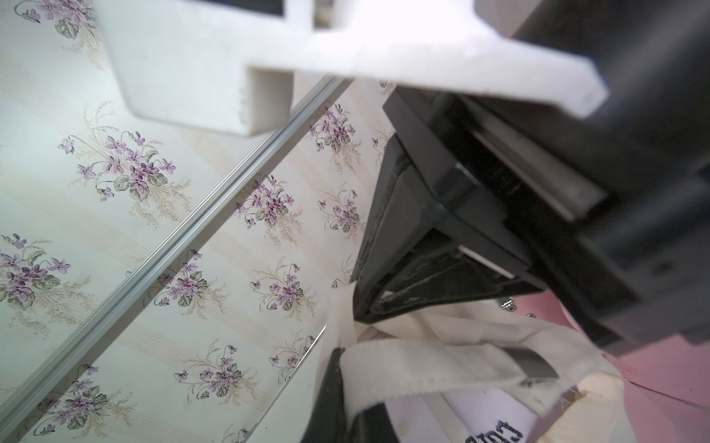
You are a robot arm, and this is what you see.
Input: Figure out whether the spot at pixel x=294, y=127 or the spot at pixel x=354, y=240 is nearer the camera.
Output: spot at pixel x=294, y=127
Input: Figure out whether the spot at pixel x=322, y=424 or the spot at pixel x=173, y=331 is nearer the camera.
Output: spot at pixel x=322, y=424
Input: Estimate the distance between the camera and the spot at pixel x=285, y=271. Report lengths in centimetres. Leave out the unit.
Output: 59.4
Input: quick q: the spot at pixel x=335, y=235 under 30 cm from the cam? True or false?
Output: false
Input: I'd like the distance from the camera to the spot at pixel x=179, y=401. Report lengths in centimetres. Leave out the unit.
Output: 50.5
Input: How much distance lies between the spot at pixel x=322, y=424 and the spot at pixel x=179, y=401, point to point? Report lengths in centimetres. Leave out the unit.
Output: 63.5
